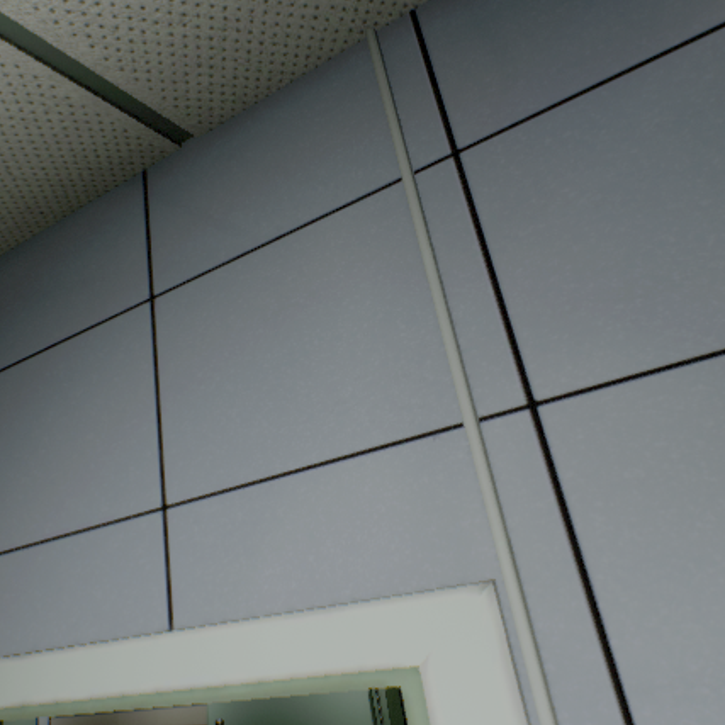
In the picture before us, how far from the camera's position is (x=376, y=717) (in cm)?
427

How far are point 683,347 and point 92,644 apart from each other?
129 centimetres

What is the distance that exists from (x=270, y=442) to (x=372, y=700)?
12.8ft

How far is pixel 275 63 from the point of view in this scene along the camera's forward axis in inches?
45.7

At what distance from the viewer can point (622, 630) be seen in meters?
0.77

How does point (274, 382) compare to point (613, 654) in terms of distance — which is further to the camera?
point (274, 382)

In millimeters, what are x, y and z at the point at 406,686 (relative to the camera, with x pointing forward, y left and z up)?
(924, -73, -504)

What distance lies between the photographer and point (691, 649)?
2.39 feet

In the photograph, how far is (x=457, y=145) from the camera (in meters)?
0.98

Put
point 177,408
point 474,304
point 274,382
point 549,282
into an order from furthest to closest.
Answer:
point 177,408, point 274,382, point 474,304, point 549,282

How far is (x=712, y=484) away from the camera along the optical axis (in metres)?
0.73

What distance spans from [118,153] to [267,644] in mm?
1169

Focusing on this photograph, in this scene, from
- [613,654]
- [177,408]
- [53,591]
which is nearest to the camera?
[613,654]

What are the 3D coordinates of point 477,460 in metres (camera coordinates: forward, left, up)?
(0.88, -0.19, -0.15)

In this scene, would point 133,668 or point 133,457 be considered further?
point 133,457

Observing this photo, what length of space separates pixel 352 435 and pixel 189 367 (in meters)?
0.45

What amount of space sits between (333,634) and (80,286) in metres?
1.11

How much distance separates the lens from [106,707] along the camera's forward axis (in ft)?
4.07

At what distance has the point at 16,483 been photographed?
150 cm

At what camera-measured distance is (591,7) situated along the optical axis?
0.88m

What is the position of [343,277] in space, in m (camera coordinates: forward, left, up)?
(1.08, 0.04, 0.17)

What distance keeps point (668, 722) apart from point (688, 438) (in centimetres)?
36

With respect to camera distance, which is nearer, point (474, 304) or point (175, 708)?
point (474, 304)
